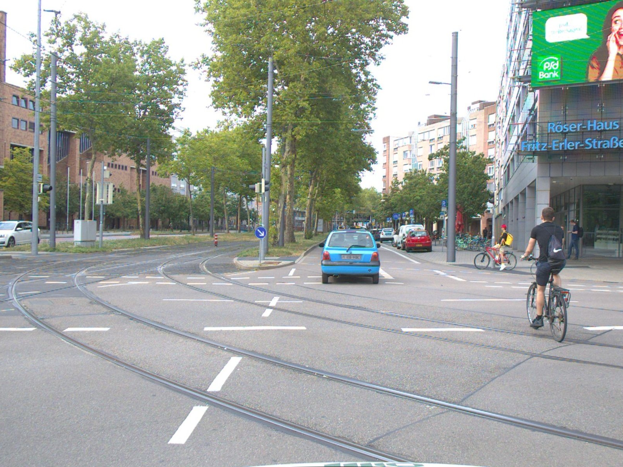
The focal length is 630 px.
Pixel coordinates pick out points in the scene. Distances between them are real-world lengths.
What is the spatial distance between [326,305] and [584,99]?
20598 millimetres

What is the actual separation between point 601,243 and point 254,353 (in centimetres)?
3116

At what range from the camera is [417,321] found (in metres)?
10.9

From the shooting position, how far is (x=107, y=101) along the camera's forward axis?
122ft

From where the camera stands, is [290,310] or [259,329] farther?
[290,310]

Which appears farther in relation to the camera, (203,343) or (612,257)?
(612,257)

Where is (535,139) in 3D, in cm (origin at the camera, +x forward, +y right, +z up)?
(2801, 1014, 406)

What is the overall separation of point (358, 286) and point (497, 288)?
12.5ft

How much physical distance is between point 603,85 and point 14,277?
23661mm

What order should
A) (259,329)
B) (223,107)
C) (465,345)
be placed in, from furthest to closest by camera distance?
(223,107)
(259,329)
(465,345)

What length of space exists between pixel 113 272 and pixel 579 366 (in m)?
16.8

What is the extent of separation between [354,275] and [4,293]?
8157 millimetres

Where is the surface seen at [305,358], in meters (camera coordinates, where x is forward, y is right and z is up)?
(7.61, -0.07, -1.44)

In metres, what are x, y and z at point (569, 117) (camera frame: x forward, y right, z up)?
(27.80, 11.62, 4.97)

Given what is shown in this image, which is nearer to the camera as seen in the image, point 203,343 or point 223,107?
point 203,343

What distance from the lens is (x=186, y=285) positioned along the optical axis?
17111 mm

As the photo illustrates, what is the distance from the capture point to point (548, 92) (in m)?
28.7

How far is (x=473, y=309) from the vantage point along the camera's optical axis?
1208cm

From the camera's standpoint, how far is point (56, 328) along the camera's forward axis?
9748mm

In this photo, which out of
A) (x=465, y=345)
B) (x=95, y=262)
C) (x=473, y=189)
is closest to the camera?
(x=465, y=345)

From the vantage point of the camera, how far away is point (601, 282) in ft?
68.3

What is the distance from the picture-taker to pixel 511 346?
853cm

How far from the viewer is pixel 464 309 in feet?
40.0
